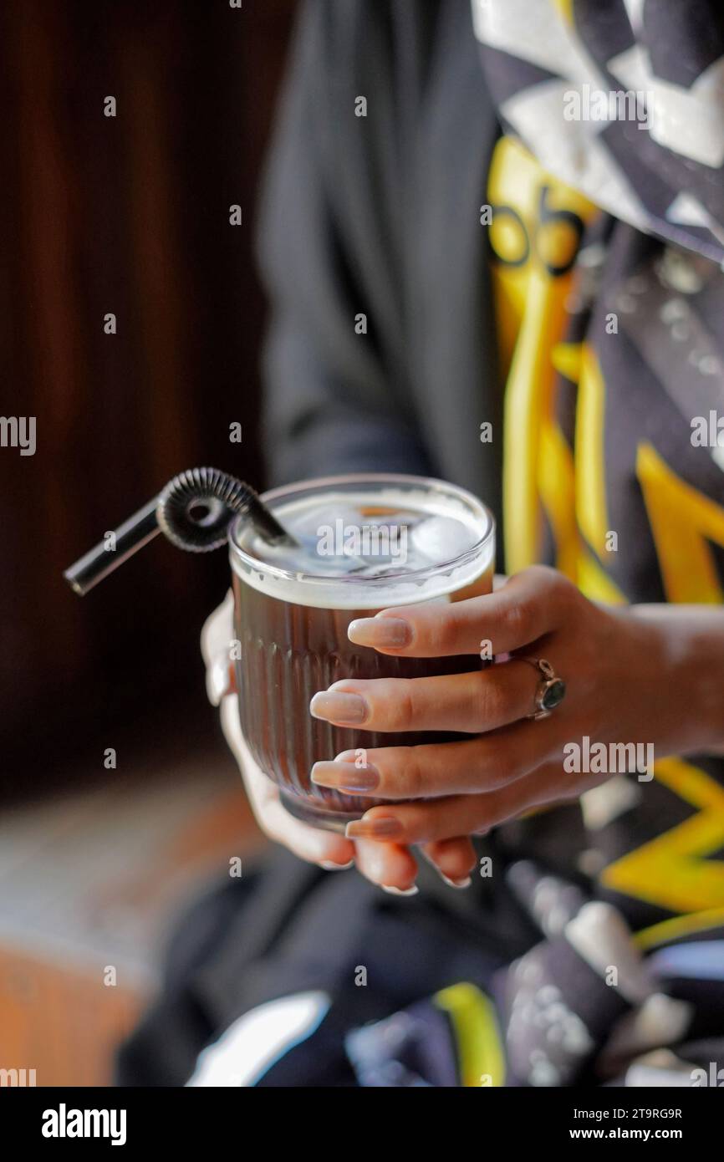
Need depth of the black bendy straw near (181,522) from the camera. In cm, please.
55.5 cm
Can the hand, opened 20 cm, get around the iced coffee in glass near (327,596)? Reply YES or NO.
YES
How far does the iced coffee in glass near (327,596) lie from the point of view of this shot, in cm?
52.7 cm
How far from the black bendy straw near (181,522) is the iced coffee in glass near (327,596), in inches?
2.3 in
